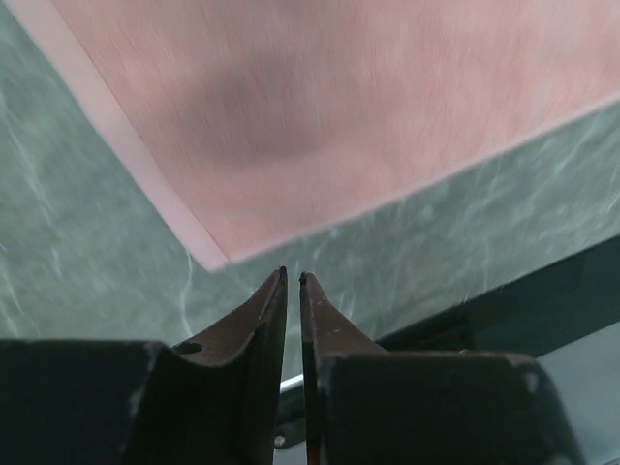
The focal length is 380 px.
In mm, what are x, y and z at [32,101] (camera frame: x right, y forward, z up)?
(-121, 164, 59)

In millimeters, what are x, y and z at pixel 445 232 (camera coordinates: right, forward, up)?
(95, 263, 1)

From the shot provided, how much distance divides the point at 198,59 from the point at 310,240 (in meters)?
0.120

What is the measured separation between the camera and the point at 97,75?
0.539 ft

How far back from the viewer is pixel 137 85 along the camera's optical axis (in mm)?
170

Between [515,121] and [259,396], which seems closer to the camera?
[259,396]

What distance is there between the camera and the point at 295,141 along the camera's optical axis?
0.202m

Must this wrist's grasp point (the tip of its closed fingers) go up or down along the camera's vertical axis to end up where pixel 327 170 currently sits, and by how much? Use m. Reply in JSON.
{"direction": "up", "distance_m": 0.054}

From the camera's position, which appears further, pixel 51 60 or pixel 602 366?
pixel 602 366

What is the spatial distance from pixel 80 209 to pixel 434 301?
0.251 m

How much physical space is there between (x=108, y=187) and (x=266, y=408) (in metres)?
0.155

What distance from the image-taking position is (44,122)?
169 millimetres

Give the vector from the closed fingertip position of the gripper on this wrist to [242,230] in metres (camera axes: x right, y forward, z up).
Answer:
(-0.033, 0.074, 0.021)

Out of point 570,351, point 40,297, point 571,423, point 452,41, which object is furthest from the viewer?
point 571,423

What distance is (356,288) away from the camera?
0.272 m

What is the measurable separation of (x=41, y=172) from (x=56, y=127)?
25 mm

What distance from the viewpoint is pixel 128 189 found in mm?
195

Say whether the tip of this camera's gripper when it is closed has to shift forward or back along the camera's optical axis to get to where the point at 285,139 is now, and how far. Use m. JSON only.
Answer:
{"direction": "forward", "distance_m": 0.051}

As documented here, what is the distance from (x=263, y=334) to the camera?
85mm

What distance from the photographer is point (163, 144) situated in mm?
187

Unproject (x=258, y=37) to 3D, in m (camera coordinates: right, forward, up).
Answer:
(-0.023, 0.171, 0.090)

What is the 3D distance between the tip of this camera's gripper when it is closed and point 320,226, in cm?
9.0

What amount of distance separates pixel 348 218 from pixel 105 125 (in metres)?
0.141

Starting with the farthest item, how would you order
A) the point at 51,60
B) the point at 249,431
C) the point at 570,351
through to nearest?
the point at 570,351
the point at 51,60
the point at 249,431

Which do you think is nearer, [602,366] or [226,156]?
[226,156]

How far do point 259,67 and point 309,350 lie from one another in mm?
145

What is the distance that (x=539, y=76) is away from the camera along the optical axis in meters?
0.214
